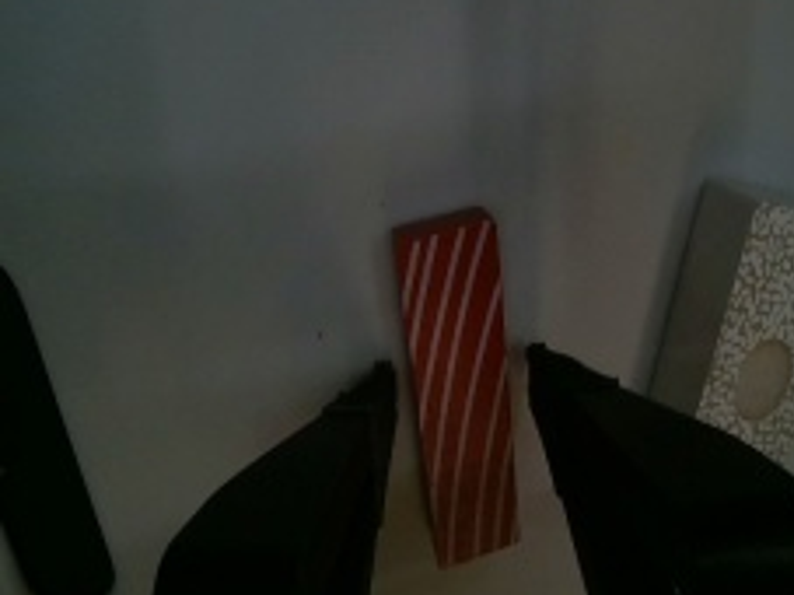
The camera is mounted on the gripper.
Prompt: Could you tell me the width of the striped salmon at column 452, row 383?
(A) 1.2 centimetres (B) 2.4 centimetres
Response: B

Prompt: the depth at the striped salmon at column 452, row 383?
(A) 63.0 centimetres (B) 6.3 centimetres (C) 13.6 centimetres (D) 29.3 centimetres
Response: C

